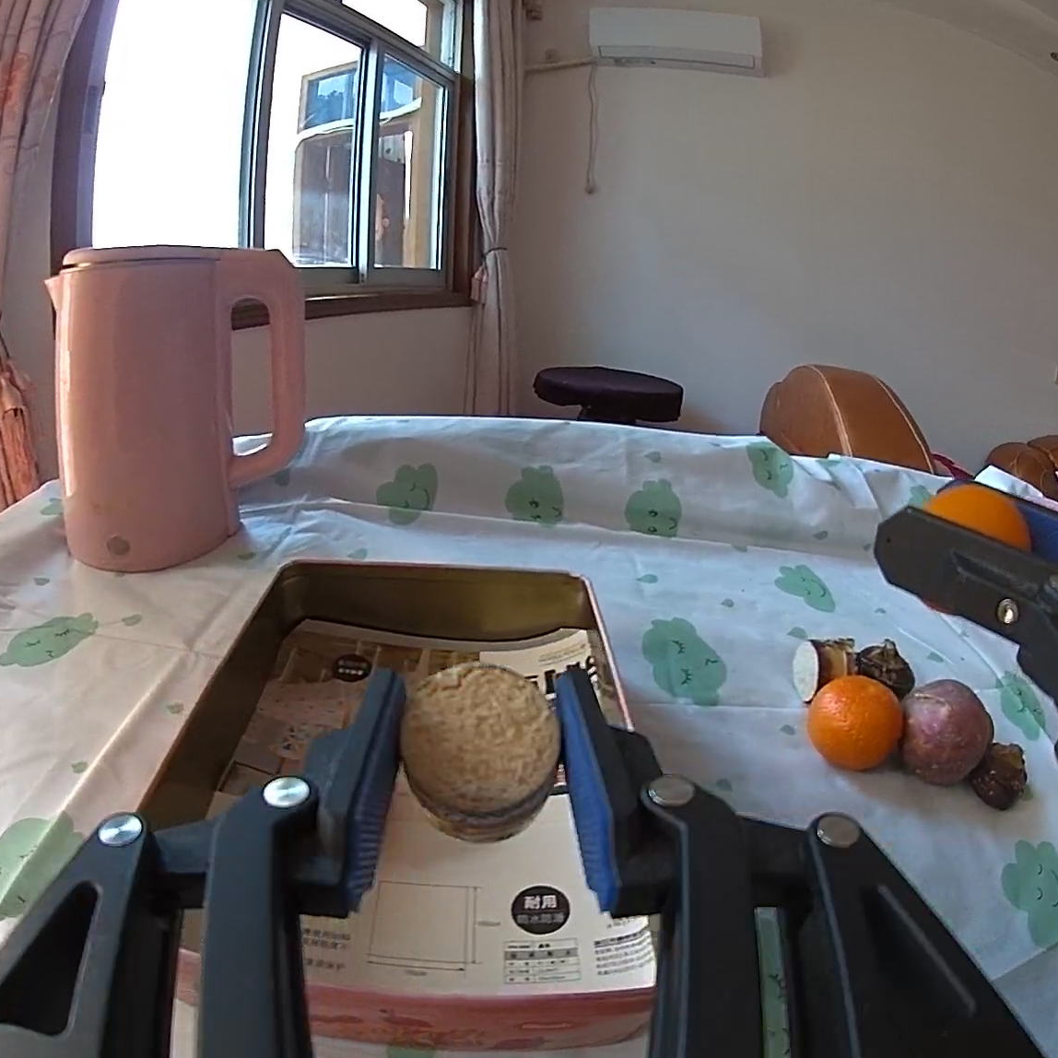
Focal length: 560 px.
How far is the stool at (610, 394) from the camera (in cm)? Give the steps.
Actual size: about 57.0 cm
Opposite edges: (533, 387), (682, 402)
Apparent size = sqrt((682 - 533)^2 + (402 - 387)^2) = 150 px
Distance = focal length * actual size / apparent size = 560 * 57.0 / 150 = 212.8 cm
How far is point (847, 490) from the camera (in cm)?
41.9
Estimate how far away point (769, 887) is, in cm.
6.3
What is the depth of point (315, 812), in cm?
7.6
